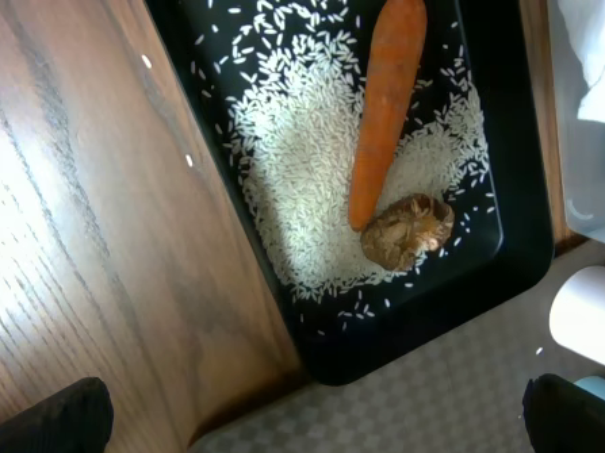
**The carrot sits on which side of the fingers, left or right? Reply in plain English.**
Hmm, right.

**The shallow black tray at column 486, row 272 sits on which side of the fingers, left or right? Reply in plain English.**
Hmm, right.

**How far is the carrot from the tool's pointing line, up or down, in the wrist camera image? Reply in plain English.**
That's 3.0 inches up, gripper frame.

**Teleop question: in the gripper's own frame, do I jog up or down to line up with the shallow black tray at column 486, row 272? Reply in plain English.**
It's down in the gripper's frame.

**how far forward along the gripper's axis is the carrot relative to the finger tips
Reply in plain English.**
The carrot is 7.6 inches ahead.

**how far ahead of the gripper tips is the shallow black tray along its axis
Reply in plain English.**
About 8.5 inches, forward only.

